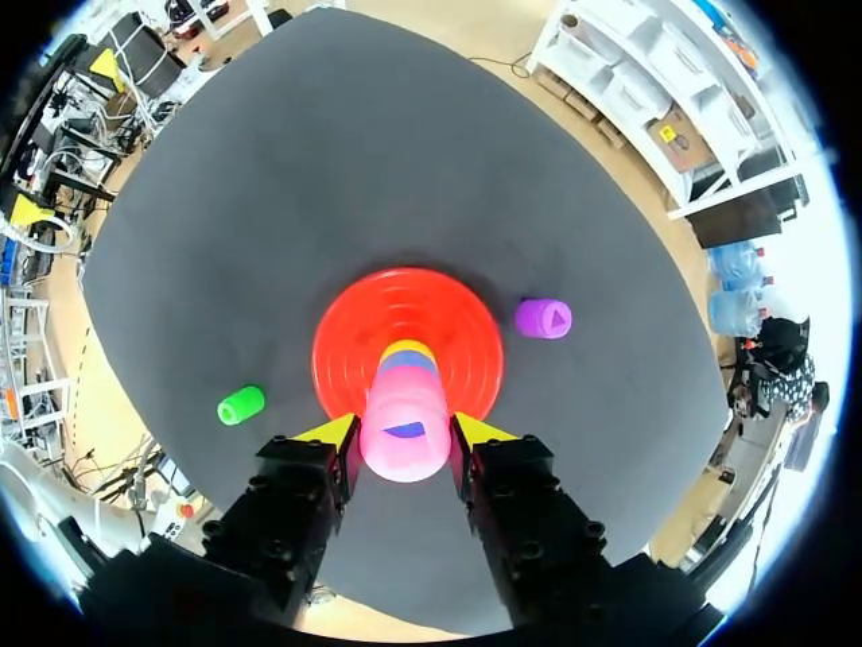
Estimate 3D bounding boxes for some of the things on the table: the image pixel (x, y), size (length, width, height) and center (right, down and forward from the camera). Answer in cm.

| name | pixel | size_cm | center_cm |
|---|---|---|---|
| purple cup | [535, 318] | [3.2, 3.1, 5.4] | [9.6, -0.3, 23.9] |

